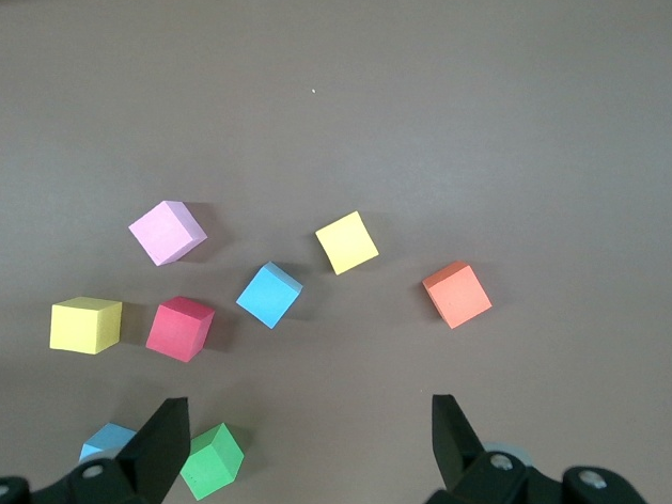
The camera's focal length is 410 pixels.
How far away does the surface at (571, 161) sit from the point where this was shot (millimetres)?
Roughly 566 mm.

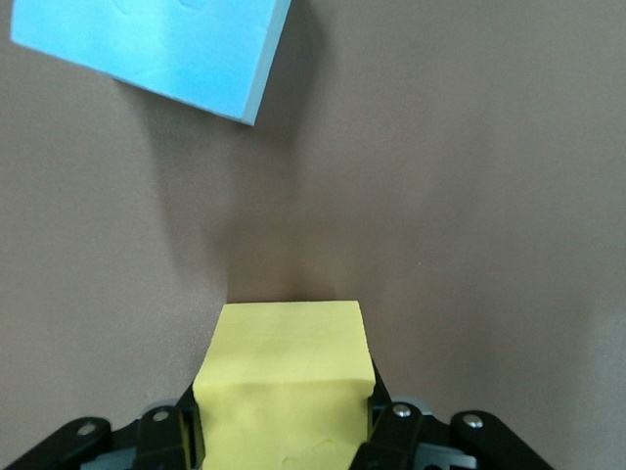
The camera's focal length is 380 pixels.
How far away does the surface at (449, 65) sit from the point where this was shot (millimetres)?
Roughly 160 mm.

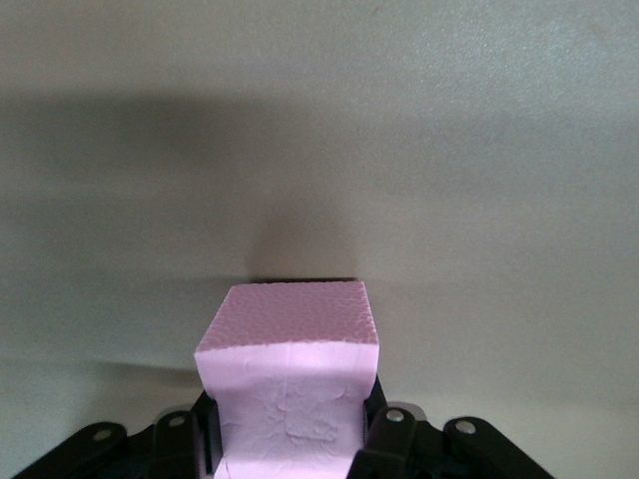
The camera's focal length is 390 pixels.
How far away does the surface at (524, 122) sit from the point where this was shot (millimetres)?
Roughly 156 mm.

